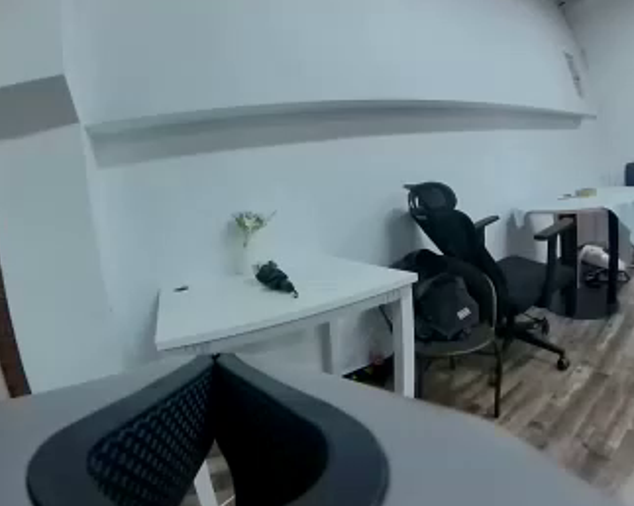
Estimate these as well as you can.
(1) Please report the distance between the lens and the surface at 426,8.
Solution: 63.1 inches
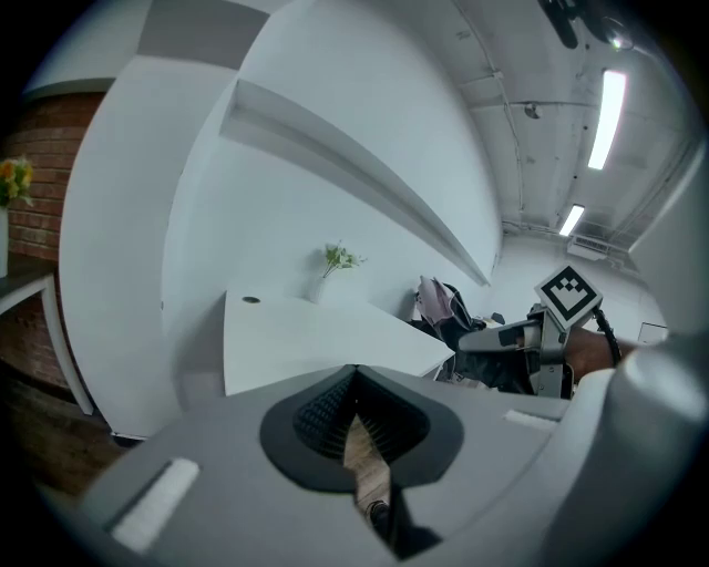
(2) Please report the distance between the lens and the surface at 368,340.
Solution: 21.2 inches
